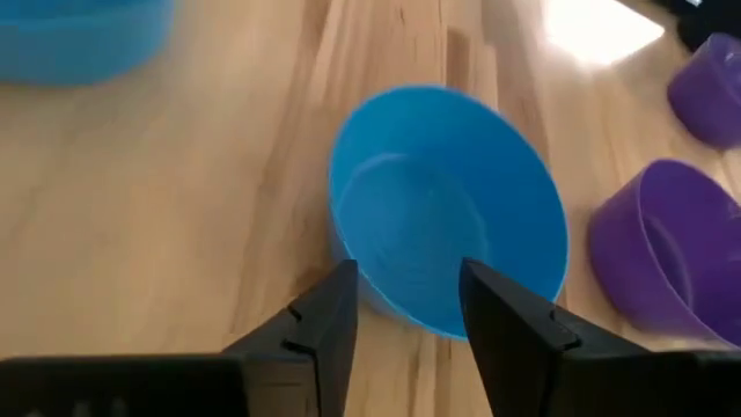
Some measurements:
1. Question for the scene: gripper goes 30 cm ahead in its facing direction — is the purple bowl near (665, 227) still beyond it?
no
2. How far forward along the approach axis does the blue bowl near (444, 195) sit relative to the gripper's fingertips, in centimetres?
10.3 cm ahead.
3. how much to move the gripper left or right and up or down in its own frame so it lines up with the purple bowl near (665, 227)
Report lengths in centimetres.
Go 20.3 cm right and 5.4 cm down.
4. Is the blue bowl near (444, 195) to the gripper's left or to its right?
For the blue bowl near (444, 195), it's right.
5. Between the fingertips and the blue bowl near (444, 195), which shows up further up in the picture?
In the picture, the blue bowl near (444, 195) appears further up.
